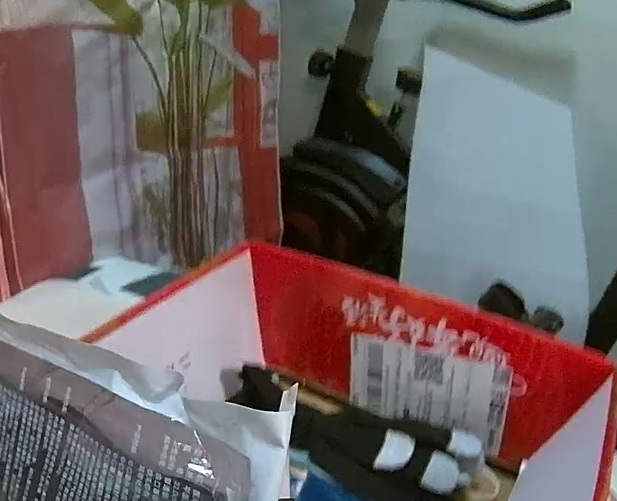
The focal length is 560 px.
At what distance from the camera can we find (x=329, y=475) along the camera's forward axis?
0.38 metres

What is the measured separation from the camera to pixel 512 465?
405 millimetres

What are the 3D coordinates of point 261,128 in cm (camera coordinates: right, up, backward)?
(-7.5, 20.8, -95.6)

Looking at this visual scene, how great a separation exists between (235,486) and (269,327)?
359 millimetres

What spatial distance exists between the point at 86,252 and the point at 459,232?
1.889 feet

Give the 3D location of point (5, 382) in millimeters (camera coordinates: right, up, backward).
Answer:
(-104, -42, -173)

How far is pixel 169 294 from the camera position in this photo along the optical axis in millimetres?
401

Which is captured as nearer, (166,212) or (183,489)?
(183,489)

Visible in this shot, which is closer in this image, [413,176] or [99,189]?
[99,189]

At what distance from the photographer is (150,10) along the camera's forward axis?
708mm

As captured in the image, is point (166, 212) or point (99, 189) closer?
point (99, 189)

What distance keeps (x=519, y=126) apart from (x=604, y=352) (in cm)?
42.3

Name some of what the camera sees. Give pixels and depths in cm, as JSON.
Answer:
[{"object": "packet", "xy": [60, 425], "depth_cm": 16.0}, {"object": "box", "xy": [428, 318], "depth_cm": 41.4}]

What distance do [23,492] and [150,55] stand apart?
0.68m

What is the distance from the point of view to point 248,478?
0.445 feet

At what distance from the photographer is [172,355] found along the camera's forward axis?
0.41 metres

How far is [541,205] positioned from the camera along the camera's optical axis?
95.8 cm

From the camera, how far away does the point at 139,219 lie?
2.610 ft
